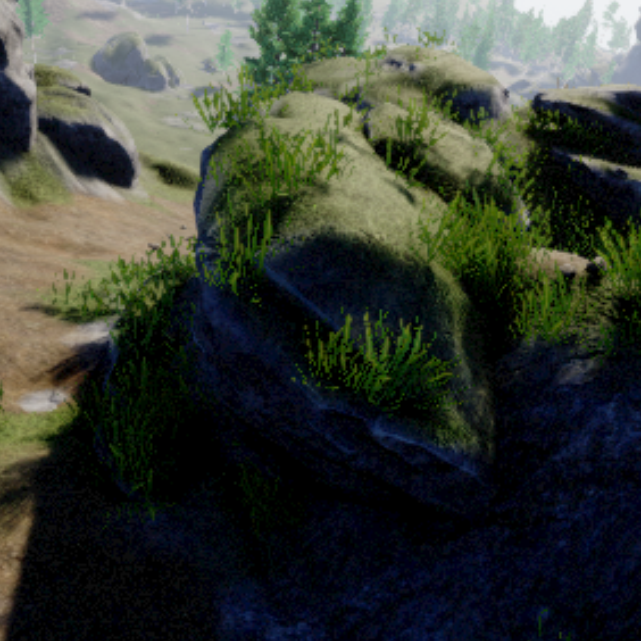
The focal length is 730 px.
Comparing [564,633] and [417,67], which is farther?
[417,67]

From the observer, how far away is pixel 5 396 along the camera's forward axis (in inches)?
380

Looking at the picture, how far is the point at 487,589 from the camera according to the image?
603 centimetres

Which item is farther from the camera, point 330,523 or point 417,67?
point 417,67

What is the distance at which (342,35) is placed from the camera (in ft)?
140

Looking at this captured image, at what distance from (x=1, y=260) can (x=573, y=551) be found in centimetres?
1286

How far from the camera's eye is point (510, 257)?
755 centimetres

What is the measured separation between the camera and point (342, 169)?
27.3 feet

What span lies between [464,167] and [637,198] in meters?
5.30

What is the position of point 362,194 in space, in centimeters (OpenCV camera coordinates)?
(46, -134, 759)

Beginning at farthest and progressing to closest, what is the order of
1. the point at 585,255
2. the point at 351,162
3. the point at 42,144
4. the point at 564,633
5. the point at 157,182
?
the point at 157,182 → the point at 42,144 → the point at 585,255 → the point at 351,162 → the point at 564,633

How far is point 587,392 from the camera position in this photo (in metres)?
6.16

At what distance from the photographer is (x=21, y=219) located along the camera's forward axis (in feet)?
67.0

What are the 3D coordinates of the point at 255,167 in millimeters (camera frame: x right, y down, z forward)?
(-688, -1702, 7980)

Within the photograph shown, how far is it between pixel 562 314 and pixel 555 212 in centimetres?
809

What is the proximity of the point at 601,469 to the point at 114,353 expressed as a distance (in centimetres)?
631

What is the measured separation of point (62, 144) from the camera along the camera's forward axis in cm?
2398

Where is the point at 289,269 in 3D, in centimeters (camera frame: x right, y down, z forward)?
(-25, -46, 632)

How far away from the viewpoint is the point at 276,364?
612 centimetres

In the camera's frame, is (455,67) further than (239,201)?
Yes

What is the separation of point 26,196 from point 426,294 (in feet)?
59.1

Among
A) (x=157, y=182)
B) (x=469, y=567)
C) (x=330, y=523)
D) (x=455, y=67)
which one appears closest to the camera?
(x=469, y=567)

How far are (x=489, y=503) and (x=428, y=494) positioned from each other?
0.55m
